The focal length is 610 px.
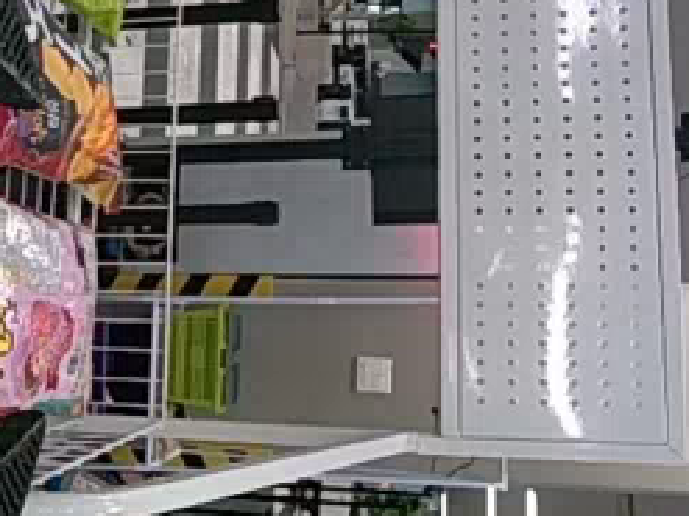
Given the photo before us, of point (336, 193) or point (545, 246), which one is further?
point (336, 193)

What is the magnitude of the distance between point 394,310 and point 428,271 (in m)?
0.196

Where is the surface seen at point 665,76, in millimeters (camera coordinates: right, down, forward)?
(270, -154, 542)

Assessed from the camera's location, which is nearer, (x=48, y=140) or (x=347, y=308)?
(x=48, y=140)

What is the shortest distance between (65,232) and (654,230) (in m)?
0.475

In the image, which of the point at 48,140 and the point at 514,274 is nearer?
the point at 48,140

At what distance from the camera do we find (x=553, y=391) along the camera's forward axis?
51.0cm

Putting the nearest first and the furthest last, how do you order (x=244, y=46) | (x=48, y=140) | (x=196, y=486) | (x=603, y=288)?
(x=196, y=486) → (x=48, y=140) → (x=603, y=288) → (x=244, y=46)

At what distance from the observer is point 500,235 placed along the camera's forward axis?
0.530 meters

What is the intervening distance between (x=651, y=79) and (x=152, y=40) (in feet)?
9.890

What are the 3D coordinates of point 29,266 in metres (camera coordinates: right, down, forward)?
(-0.217, 0.006, 0.396)

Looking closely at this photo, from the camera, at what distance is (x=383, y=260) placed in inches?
89.73

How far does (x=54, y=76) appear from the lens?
0.408 m

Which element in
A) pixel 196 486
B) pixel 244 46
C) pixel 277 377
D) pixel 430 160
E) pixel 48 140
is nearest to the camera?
pixel 196 486

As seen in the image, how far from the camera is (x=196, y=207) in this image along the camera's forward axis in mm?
1762

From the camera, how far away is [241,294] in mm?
2202

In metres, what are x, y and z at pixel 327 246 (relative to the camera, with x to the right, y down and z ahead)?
(-0.071, -0.043, 2.302)

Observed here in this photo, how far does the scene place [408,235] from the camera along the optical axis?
89.79 inches

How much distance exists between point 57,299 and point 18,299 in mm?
51

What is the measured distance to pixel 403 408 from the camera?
2.163 m

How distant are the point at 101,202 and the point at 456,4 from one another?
371mm

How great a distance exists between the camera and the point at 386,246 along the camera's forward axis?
7.488 feet

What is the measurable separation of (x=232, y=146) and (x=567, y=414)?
1196 mm
